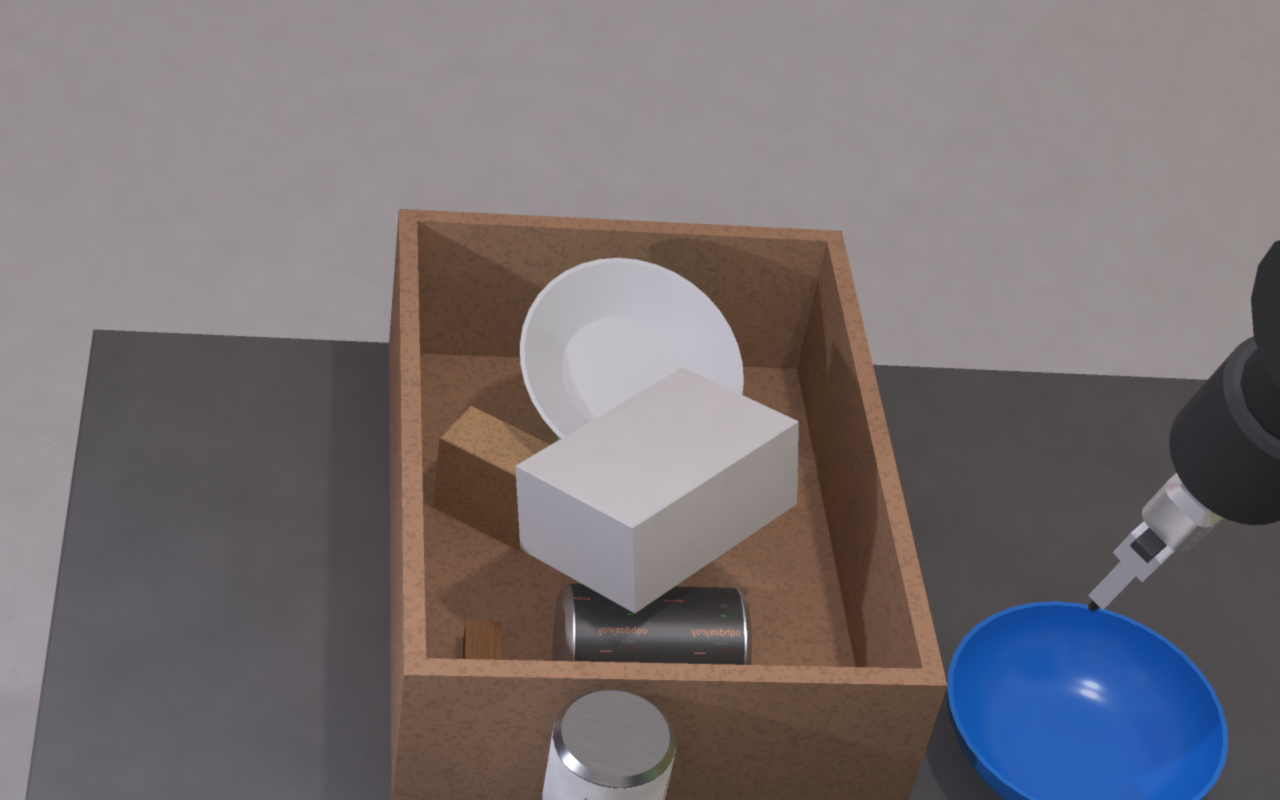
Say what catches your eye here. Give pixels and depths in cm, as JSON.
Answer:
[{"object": "box", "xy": [483, 473], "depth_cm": 144.5}]

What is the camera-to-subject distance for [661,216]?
276.8cm

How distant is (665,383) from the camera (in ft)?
4.610

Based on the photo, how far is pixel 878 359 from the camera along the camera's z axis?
262.6cm

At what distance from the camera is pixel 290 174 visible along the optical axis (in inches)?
107.68

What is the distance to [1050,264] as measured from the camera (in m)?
2.798

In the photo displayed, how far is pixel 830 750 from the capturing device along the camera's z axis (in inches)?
51.51

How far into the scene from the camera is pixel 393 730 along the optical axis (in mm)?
1327

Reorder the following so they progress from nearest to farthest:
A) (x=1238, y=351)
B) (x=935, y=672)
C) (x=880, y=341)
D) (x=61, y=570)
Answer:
(x=1238, y=351) → (x=935, y=672) → (x=61, y=570) → (x=880, y=341)

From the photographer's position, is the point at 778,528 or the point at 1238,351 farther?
the point at 778,528

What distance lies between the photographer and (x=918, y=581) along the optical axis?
4.374ft

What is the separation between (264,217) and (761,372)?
1.181 meters

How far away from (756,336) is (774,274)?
57 mm

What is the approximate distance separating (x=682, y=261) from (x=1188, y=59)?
5.952 feet

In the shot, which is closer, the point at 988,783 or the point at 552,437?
the point at 988,783

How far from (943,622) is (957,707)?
98mm

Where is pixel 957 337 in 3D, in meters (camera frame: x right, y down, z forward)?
(0.368, -0.072, 2.673)

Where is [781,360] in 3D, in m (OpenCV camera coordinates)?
(0.100, -0.028, 1.629)
